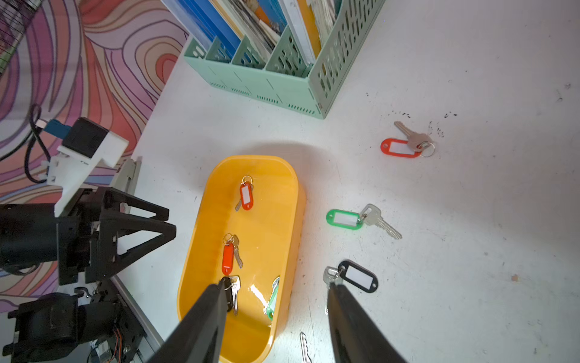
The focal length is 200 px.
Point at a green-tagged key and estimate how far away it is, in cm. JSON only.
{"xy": [341, 218], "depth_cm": 28.5}
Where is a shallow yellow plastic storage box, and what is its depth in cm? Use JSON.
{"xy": [266, 227], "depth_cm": 33.5}
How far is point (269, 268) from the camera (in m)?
0.314
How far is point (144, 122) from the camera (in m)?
0.636
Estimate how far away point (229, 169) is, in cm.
35.0
